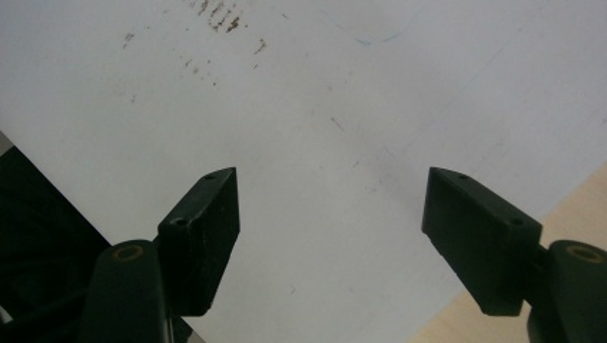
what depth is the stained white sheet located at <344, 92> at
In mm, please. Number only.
273
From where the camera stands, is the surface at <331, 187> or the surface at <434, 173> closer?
surface at <434, 173>
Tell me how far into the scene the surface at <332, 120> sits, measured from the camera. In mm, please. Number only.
275
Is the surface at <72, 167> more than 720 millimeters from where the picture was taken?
no
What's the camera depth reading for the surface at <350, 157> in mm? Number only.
275
